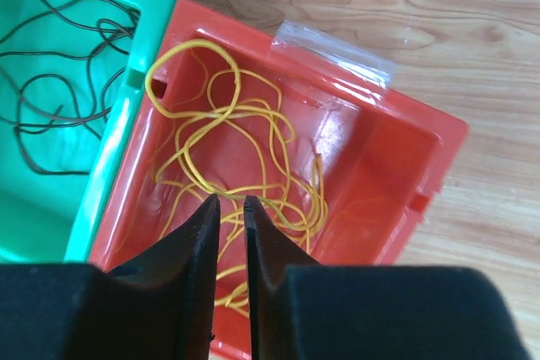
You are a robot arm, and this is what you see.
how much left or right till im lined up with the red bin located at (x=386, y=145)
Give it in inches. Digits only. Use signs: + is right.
3.0
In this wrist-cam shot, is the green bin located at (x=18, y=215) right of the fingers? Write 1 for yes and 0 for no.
0
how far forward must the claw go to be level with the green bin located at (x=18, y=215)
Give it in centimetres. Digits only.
3.7
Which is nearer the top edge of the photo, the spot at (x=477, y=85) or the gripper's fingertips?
the spot at (x=477, y=85)
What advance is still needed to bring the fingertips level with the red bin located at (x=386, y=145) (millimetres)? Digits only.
42
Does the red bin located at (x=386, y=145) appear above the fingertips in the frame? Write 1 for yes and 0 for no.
1
